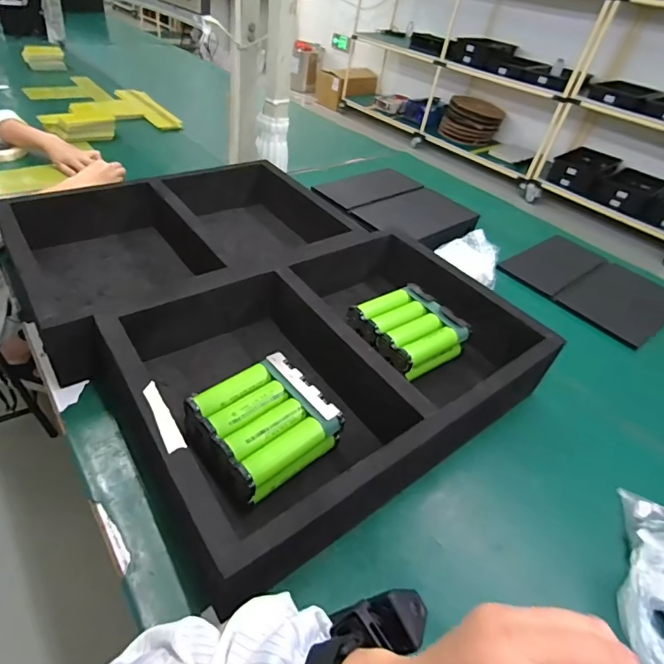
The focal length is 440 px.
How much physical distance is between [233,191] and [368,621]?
882 millimetres

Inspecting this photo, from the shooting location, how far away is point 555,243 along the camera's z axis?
1100 mm

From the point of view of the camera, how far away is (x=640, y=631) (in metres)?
0.49

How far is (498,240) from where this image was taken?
1.12 metres

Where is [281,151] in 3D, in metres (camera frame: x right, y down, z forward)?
(-0.122, -0.434, 1.011)

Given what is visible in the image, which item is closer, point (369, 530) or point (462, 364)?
point (369, 530)

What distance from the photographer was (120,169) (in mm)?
1008

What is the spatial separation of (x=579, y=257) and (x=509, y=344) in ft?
1.70

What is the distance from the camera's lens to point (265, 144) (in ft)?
3.24

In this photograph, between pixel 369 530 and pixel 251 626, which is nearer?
pixel 251 626

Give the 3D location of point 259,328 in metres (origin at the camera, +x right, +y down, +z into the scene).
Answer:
(-0.122, -0.007, 0.721)

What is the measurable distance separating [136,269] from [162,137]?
0.80 meters

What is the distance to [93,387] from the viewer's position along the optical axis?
0.60m

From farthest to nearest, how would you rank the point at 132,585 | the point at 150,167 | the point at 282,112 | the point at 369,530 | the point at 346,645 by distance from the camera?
the point at 150,167 → the point at 282,112 → the point at 369,530 → the point at 132,585 → the point at 346,645

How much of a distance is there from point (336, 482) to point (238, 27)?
94.7 centimetres

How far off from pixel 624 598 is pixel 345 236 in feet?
2.01

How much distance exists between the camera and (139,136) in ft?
4.35

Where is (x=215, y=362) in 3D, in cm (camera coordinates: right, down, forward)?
(-18.0, 4.5, 67.2)

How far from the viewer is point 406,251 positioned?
83.4 cm

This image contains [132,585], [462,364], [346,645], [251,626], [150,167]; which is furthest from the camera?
[150,167]

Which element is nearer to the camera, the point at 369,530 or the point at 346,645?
the point at 346,645

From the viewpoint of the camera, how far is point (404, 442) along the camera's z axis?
493mm

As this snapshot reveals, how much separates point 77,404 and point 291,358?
1.015 feet
